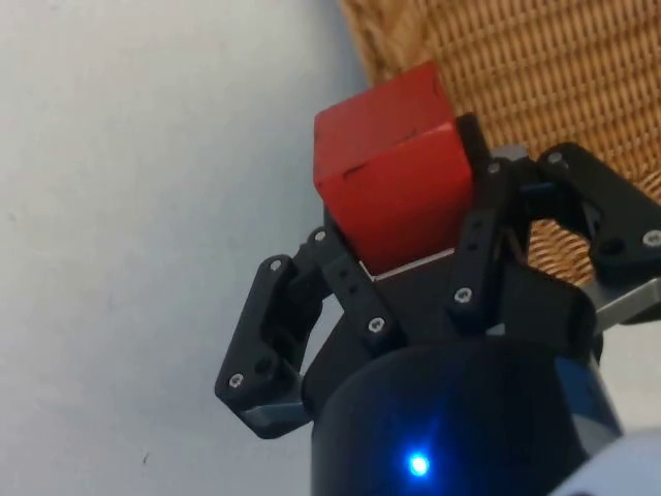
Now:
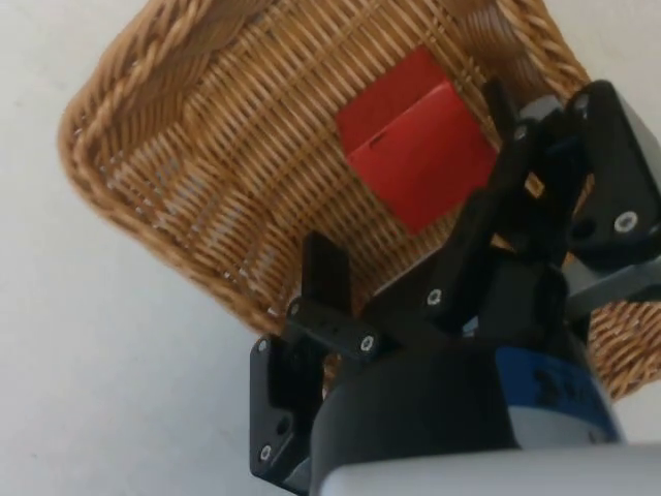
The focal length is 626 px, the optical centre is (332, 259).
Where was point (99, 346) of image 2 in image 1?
[164, 100]
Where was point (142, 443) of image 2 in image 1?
[154, 234]
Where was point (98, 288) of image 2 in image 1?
[196, 28]
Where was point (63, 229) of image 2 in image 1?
out of view
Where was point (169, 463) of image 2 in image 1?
[173, 265]
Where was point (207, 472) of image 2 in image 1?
[206, 287]
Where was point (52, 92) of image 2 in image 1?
out of view
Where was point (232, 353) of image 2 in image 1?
[296, 154]
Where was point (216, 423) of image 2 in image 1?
[242, 231]
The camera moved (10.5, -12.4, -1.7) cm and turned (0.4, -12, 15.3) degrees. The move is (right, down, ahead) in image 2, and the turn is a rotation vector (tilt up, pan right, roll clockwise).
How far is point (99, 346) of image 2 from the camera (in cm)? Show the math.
In image 1: (164, 100)
Lens distortion: small
Without the rotation = (164, 100) rotated by (-0.4, 12, -15.3) degrees = (264, 142)
Disparity in y = 142 - 346 = -204 px
Pixels from centre = 142 - 259 = -117 px
Depth = (focal length × move down - pixels from centre × move ahead) / disparity = (626 × (-12.4) - (-117) × (-1.7)) / (-204) = (-7762.4 - 198.9) / (-204) = -7961.3 / (-204) = 39.0 cm
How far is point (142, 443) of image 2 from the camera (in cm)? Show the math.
In image 1: (154, 234)
Lens distortion: small
Without the rotation = (154, 234) rotated by (-0.4, 12, -15.3) degrees = (288, 268)
Disparity in y = 268 - 443 = -175 px
Pixels from centre = 268 - 259 = 9 px
Depth = (focal length × move down - pixels from centre × move ahead) / disparity = (626 × (-12.4) - 9 × (-1.7)) / (-175) = (-7762.4 - (-15.3)) / (-175) = -7747.1 / (-175) = 44.3 cm
